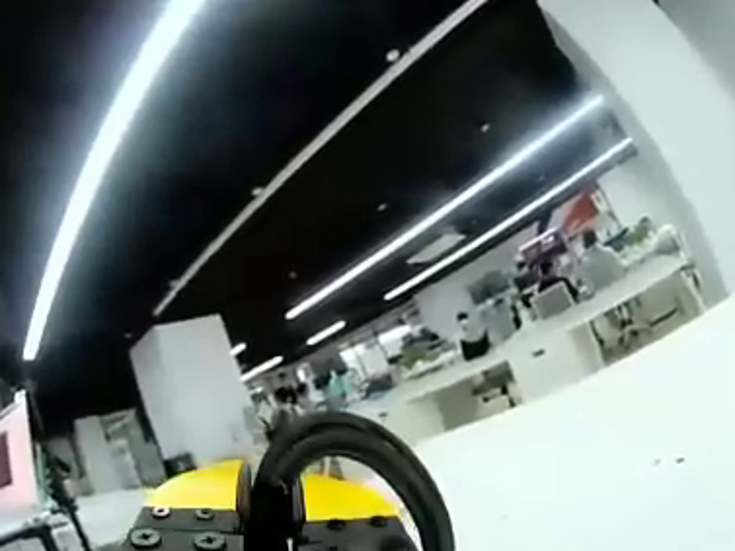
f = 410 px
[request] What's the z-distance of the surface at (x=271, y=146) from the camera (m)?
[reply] 3.01 metres
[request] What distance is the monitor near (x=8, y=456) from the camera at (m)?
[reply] 0.56 metres
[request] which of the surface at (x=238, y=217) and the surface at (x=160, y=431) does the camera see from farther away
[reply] the surface at (x=160, y=431)
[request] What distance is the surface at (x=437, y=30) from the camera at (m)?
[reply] 2.43 metres
